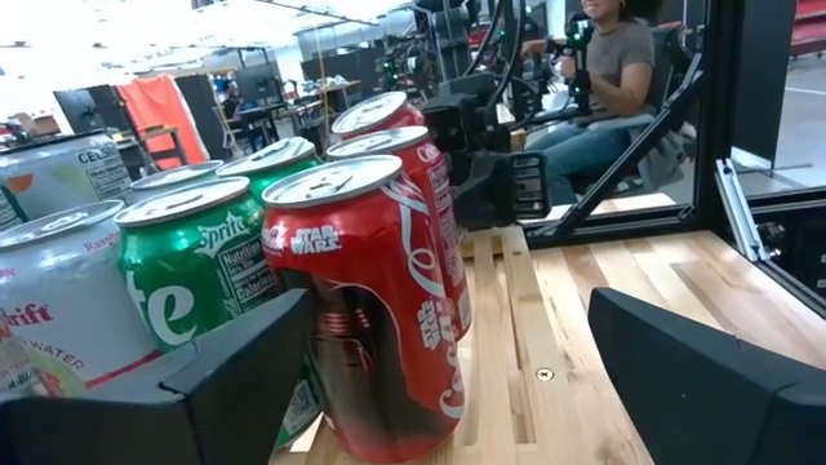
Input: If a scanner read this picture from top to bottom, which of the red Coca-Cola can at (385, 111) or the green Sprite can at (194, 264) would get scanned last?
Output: the green Sprite can
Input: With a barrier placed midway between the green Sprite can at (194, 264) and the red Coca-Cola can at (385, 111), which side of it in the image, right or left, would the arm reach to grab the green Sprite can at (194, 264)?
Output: left
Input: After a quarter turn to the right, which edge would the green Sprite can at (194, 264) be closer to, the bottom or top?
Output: top
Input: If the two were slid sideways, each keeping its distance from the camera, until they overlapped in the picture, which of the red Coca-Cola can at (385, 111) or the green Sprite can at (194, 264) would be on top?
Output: the green Sprite can
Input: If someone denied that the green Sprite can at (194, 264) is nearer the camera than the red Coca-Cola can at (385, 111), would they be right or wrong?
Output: wrong
